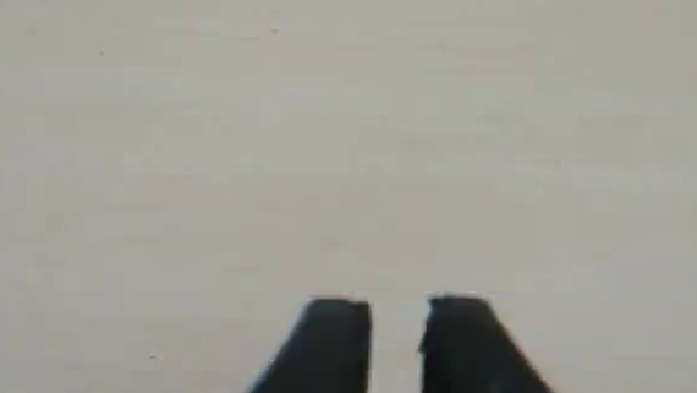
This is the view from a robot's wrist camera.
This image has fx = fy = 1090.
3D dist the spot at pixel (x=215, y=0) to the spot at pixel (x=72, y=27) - 74 millimeters.
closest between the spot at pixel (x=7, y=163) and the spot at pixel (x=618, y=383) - The spot at pixel (x=618, y=383).
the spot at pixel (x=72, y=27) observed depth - 532 millimeters.
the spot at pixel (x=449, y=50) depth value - 531 millimeters.
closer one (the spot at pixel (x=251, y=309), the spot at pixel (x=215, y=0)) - The spot at pixel (x=251, y=309).
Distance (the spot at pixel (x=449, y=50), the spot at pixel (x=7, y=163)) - 214 millimeters.
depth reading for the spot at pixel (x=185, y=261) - 396 millimeters.
